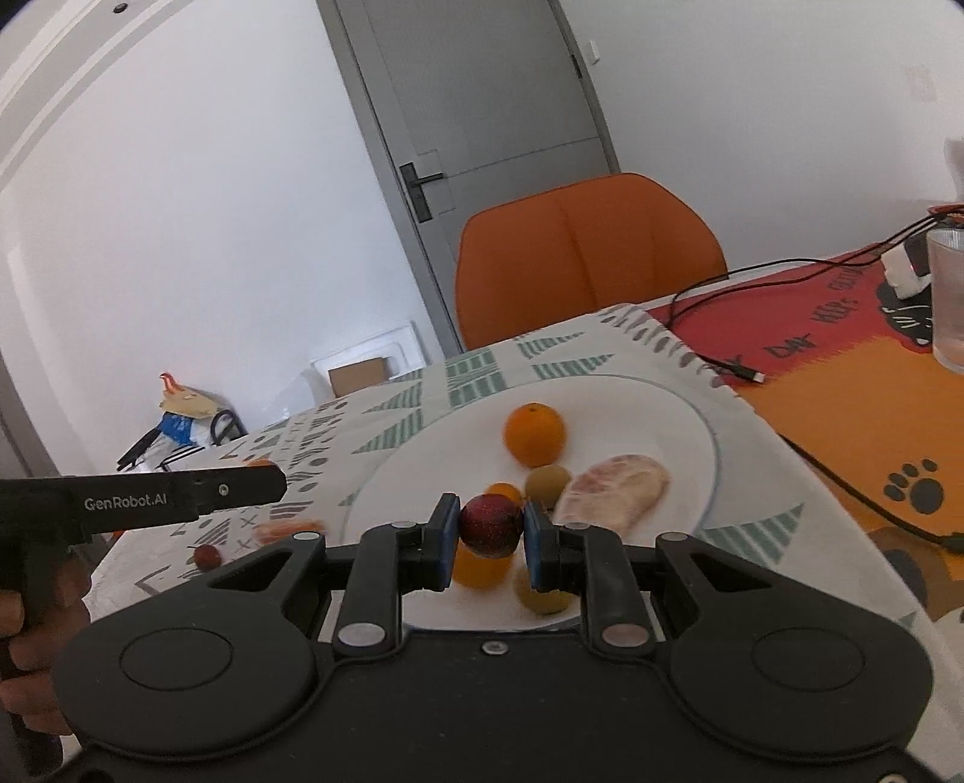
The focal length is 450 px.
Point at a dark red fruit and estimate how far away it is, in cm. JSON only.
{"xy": [490, 520], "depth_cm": 12.1}
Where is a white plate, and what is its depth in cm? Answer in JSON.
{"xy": [610, 414], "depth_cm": 27.7}
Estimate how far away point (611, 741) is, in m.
0.037
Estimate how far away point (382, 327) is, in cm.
172.7
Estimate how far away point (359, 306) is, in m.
1.690
